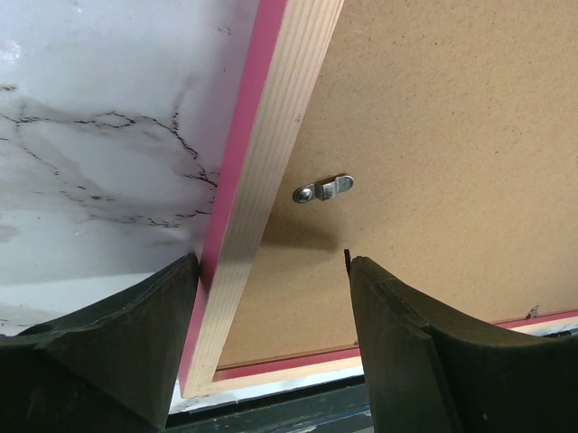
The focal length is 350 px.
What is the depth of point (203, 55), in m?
0.099
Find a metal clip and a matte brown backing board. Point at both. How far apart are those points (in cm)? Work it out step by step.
Metal clip: at (323, 191), depth: about 13.6 cm
Matte brown backing board: at (444, 103), depth: about 13.1 cm
Difference in the image plane: about 5.6 cm
Depth difference = 13.6 - 13.1 = 0.5 cm
Total distance = sqrt(difference in the image plane^2 + depth difference^2) = sqrt(5.6^2 + 0.5^2) = 5.6 cm
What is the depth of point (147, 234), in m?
0.134
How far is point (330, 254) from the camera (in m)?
0.164
